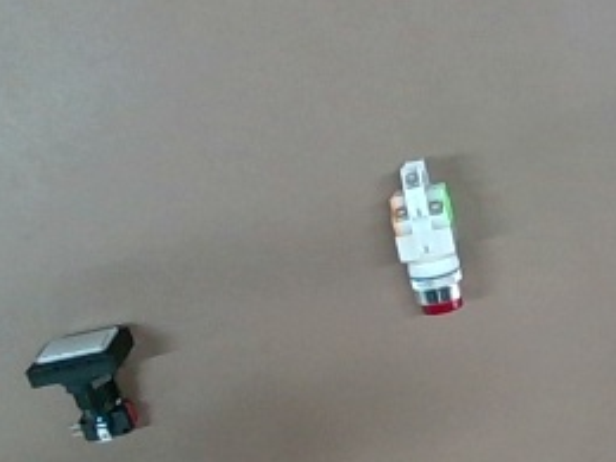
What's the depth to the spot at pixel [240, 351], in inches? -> 21.8
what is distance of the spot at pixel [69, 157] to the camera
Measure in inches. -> 21.5
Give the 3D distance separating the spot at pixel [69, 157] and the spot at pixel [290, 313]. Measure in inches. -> 6.0
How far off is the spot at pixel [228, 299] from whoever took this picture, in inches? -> 21.6
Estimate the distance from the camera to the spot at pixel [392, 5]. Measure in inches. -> 19.5
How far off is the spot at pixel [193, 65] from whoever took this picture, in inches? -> 20.6
